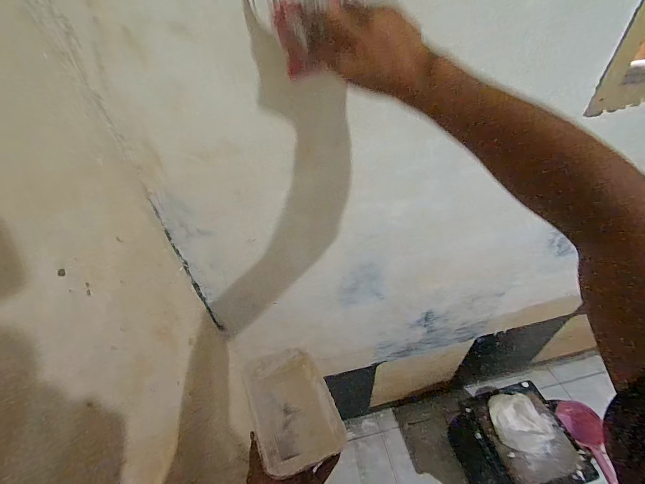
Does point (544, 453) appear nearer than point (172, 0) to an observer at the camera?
No

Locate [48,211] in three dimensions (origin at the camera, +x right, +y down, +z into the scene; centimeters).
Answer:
(-23.0, -2.5, 25.6)

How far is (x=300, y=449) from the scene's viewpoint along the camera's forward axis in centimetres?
42.7

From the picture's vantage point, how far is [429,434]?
50.56 inches

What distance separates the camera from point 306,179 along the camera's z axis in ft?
1.588

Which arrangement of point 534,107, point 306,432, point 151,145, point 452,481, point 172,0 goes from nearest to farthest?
1. point 534,107
2. point 172,0
3. point 151,145
4. point 306,432
5. point 452,481

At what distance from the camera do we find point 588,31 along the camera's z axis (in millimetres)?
439

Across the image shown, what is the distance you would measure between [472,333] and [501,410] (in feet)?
0.871

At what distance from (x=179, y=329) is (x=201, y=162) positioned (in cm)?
26.2

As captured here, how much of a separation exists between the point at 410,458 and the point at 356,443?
22.5 centimetres

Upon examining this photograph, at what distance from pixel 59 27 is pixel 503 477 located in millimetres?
1422

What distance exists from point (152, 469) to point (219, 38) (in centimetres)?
48.4

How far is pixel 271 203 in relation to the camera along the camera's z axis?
51.2 cm

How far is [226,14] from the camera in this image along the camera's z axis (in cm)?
33.0

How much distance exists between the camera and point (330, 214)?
54.1 cm

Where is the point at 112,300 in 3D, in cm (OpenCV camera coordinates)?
(-22.4, 6.3, 32.5)

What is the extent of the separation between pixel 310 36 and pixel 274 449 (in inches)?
20.48

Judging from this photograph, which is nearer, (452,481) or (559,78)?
(559,78)

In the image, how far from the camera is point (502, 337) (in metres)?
1.162

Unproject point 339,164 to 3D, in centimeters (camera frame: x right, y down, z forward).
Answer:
(2.7, -12.1, 47.4)

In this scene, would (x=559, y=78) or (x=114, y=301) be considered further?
(x=559, y=78)

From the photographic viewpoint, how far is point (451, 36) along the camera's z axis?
1.271 feet

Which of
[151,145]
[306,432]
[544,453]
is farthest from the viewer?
[544,453]
